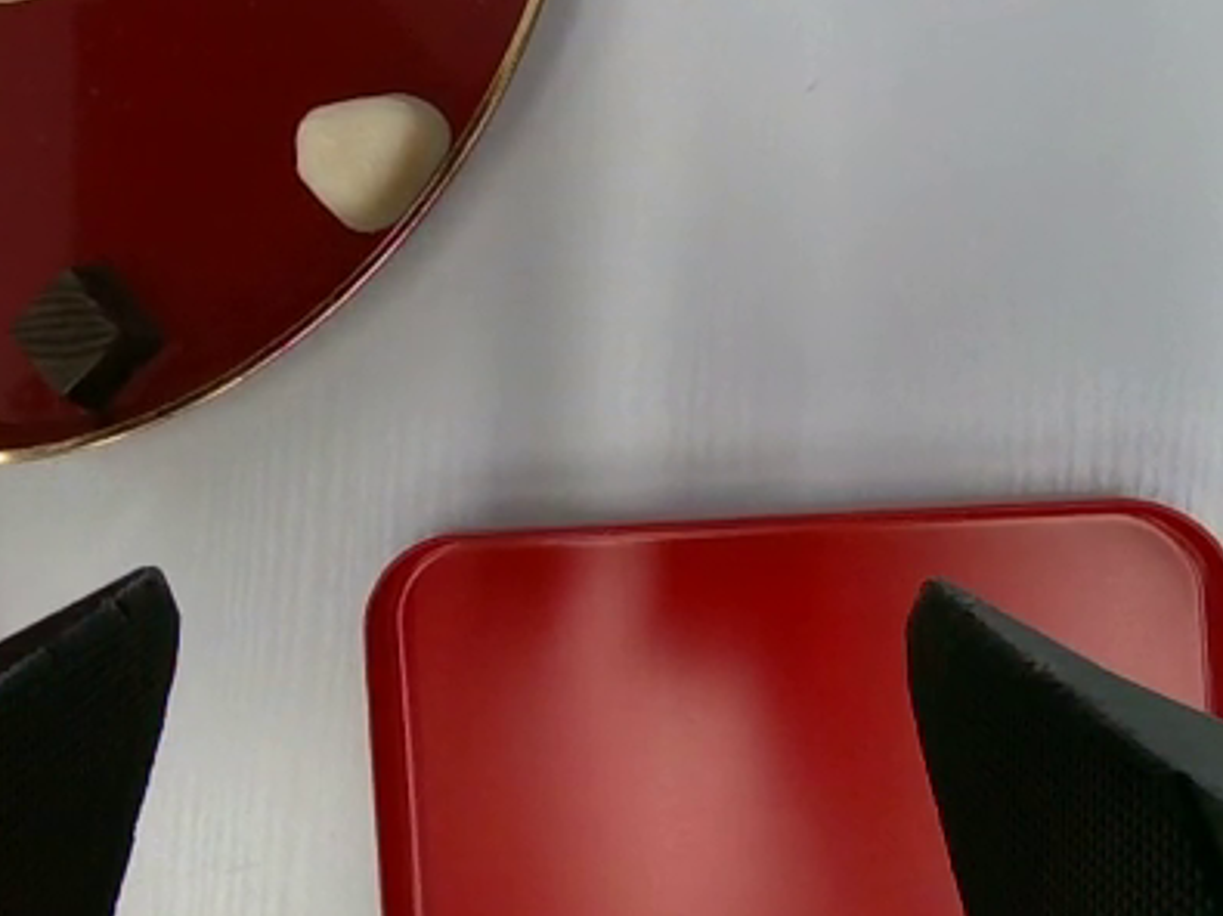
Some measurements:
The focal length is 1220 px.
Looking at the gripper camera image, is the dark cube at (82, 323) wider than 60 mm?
no
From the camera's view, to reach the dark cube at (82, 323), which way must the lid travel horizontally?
left
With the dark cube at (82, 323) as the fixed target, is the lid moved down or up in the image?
up
